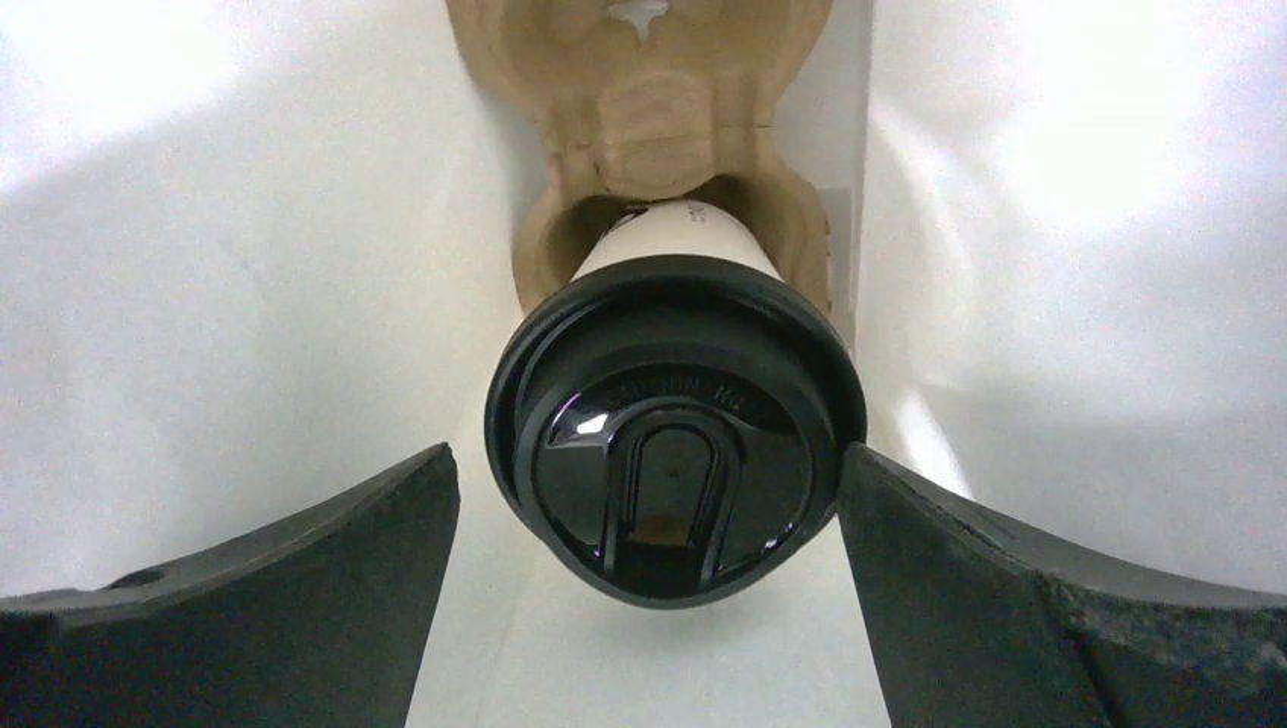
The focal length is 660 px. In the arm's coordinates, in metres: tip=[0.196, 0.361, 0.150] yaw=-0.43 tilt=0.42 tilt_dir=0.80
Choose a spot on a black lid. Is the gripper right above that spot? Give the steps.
Black lid: pixel (677, 416)
Spot straight below the gripper: (646, 452)
Gap right in the picture ≈ 0.005 m
Gap up in the picture ≈ 0.016 m
Picture right, in the arm's axes = (cos(yaw), sin(yaw)) = (cos(-0.43), sin(-0.43)) = (0.909, -0.417)
Picture up, in the arm's axes = (-sin(yaw), cos(yaw)) = (0.417, 0.909)
Move = gap right × picture right + gap up × picture up = 0.005 × (0.909, -0.417) + 0.016 × (0.417, 0.909) = (0.011, 0.012) m
Target = tip + move = (0.196, 0.361) + (0.011, 0.012) = (0.207, 0.373) m
Distance to move = √(0.011² + 0.012²) = 0.016 m
Lined up (within 0.02 m)? 0.016 < 0.02, so yes
